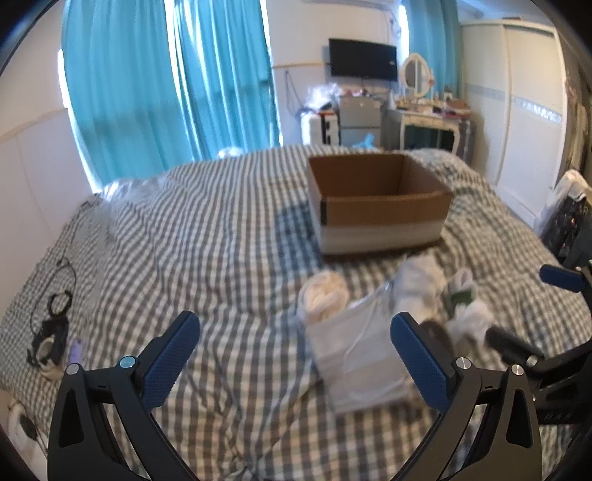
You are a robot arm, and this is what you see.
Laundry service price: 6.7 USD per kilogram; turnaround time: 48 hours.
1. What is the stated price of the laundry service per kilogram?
The stated price of the laundry service is 6.7 USD per kilogram.
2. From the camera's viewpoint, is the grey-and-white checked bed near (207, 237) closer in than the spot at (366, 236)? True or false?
False.
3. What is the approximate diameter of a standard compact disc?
About 12 centimetres
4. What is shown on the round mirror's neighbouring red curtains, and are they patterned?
The curtains are not red; they are turquoise and appear plain.
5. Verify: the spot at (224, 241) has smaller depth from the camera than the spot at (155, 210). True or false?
True.
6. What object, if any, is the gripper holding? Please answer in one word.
Nothing
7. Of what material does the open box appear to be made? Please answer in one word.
Cardboard
